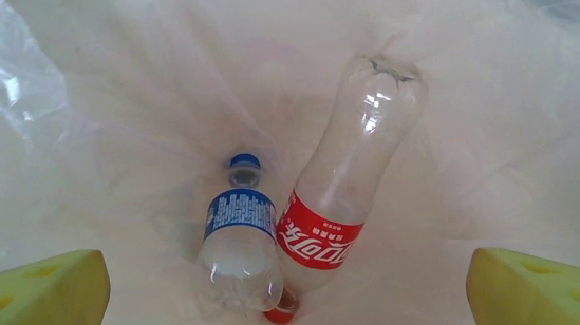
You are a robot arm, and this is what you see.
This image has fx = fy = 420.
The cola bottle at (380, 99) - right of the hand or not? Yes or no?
Yes
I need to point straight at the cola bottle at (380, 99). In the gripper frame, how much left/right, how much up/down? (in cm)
6.8 right; 4.5 down
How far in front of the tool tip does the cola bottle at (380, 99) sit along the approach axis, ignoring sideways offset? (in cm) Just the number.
19.8
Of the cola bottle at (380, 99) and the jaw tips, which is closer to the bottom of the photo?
The jaw tips
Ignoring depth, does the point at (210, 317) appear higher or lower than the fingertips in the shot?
Lower
